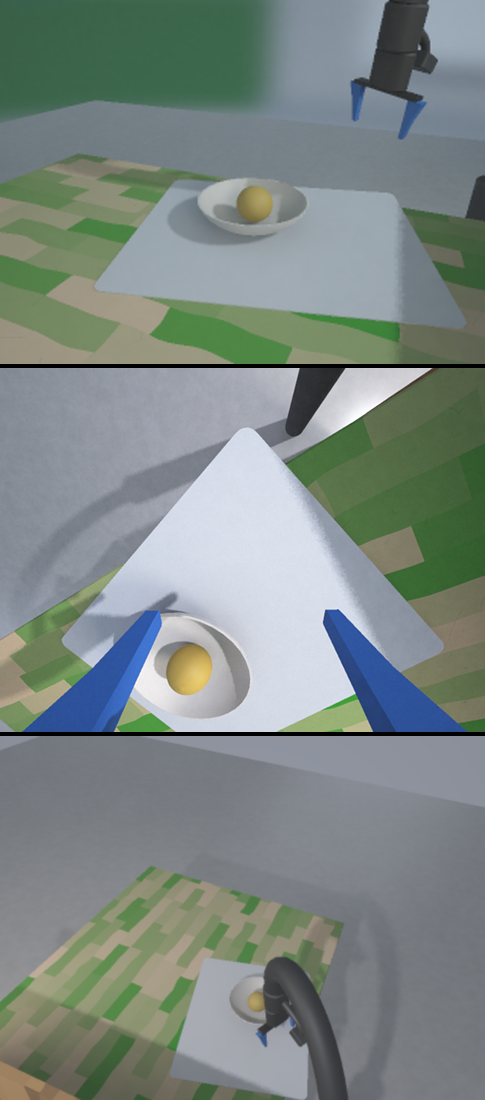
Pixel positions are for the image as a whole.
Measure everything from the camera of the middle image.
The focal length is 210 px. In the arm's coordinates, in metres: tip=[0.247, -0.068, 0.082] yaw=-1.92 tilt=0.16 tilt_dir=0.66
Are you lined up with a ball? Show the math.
Ball: pixel (189, 669)
Spot straight below the gripper: (259, 535)
Offset right in the image ≈ -0.076 m
Offset up in the image ≈ -0.150 m
Image right, in the arm's axes = (cos(yaw), sin(yaw)) = (cos(-1.92), sin(-1.92)) = (-0.342, -0.940)
Image up, in the arm's axes = (-sin(yaw), cos(yaw)) = (0.940, -0.342)
Move = offset right · image right + offset up · image up = -0.076 · (-0.342, -0.940) + (-0.150) · (0.940, -0.342) = (-0.115, 0.123) m
Goal = tip + move = (0.247, -0.068) + (-0.115, 0.123) = (0.132, 0.055) m
Distance to move = √((-0.115)² + 0.123²) = 0.168 m
Lined up (within 0.02 m)? 0.168 ≥ 0.02, so no
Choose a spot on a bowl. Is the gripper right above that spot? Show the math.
Bowl: pixel (224, 677)
Spot straight below the gripper: (259, 535)
Offset right in the image ≈ -0.046 m
Offset up in the image ≈ -0.207 m
Image right, in the arm's axes = (cos(yaw), sin(yaw)) = (cos(-1.92), sin(-1.92)) = (-0.342, -0.940)
Image up, in the arm's axes = (-sin(yaw), cos(yaw)) = (0.940, -0.342)
Move = offset right · image right + offset up · image up = -0.046 · (-0.342, -0.940) + (-0.207) · (0.940, -0.342) = (-0.179, 0.114) m
Goal = tip + move = (0.247, -0.068) + (-0.179, 0.114) = (0.068, 0.046) m
Distance to move = √((-0.179)² + 0.114²) = 0.212 m
Lined up (within 0.02 m)? 0.212 ≥ 0.02, so no
